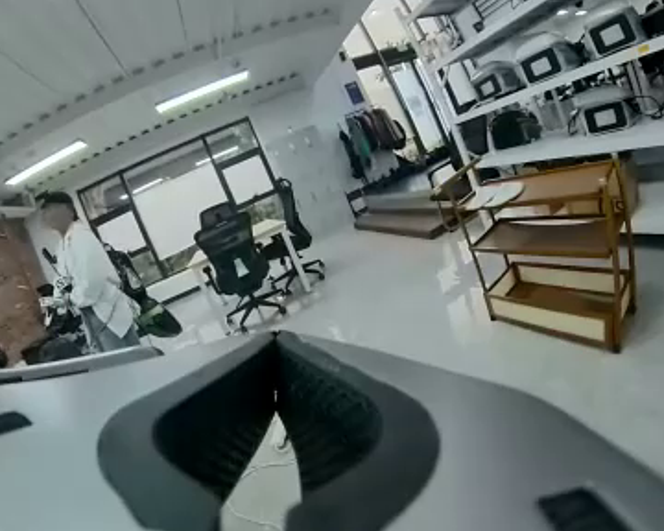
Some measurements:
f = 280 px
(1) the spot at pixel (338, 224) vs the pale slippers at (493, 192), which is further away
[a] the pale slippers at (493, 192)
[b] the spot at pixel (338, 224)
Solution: b
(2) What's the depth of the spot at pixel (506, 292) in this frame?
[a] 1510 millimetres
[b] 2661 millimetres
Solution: a
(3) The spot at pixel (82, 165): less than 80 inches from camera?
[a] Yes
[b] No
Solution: b
